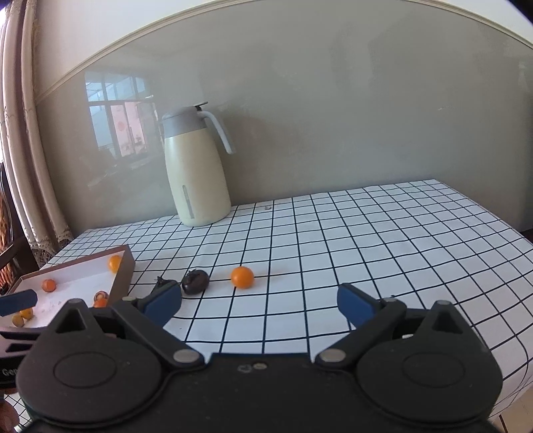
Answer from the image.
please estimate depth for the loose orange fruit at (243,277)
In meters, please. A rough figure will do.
roughly 0.32 m
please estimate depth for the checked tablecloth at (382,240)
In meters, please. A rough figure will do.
roughly 0.37 m
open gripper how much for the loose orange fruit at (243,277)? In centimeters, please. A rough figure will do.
roughly 3 cm
